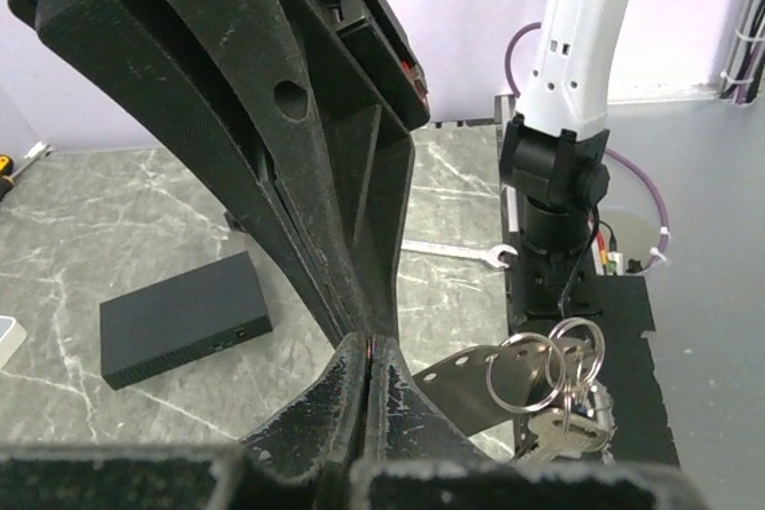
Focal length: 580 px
the black box measured length: 16.1 centimeters.
